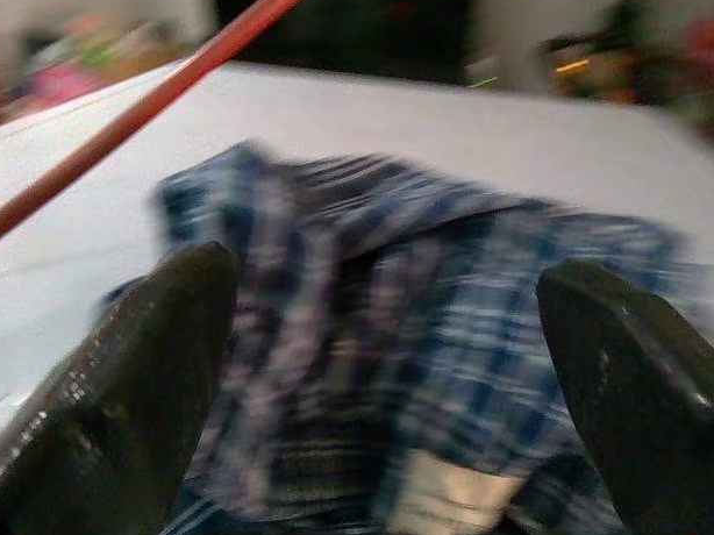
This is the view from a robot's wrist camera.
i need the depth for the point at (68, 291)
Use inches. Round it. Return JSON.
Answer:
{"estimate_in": 10}
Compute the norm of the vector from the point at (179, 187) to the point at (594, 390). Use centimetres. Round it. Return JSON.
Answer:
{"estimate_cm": 15}
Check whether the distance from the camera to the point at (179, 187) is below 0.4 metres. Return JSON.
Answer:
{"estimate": true}
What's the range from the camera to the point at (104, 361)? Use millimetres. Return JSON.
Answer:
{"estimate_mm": 61}
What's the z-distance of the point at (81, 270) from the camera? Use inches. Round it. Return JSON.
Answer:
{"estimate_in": 11}
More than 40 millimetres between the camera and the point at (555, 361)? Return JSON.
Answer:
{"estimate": true}
